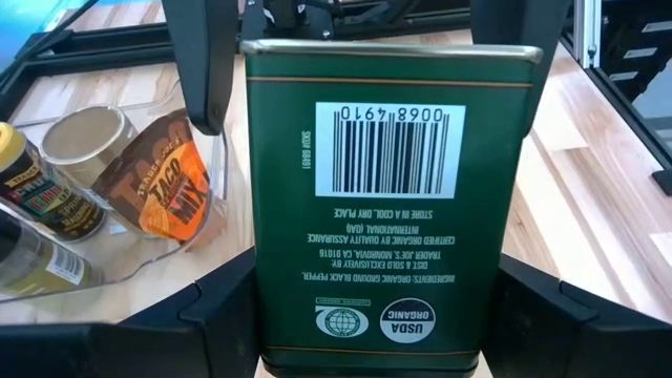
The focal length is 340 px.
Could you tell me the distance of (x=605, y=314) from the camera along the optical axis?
61 mm

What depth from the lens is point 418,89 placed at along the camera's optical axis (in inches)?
2.49

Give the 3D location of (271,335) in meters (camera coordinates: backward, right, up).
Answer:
(-0.082, -0.016, -0.035)

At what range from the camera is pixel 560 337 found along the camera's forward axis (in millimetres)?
62

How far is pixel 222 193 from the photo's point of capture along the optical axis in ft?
1.01

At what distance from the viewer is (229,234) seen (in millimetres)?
314

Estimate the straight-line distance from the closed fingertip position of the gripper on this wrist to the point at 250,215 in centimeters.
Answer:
23.3

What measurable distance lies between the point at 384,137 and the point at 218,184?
12.26 inches

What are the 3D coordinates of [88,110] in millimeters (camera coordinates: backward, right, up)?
(-250, -185, 61)

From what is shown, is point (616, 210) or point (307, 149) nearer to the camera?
point (307, 149)

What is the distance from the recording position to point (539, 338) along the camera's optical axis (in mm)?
68

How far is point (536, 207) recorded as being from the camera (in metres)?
0.31

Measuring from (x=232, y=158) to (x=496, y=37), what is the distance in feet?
1.04

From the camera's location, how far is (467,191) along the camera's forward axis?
0.229 feet

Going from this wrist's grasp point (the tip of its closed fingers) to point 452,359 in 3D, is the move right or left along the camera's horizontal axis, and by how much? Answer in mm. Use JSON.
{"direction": "right", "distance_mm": 18}

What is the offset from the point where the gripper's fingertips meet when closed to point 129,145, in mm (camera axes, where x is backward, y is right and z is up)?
(-100, -140, 48)

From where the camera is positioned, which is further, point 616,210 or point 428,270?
point 616,210

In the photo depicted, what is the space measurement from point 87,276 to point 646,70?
2.616 feet

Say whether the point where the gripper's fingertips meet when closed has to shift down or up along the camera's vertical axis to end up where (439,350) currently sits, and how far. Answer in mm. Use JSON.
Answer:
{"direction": "down", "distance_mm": 20}

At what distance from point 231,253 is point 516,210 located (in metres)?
0.26

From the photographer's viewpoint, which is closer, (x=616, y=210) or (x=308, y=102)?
(x=308, y=102)

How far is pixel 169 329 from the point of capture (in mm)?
51

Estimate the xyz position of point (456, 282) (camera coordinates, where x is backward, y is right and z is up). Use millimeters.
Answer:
(-77, 27, -21)

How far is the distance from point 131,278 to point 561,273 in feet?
1.19

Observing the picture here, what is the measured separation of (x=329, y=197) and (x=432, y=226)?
0.02 m
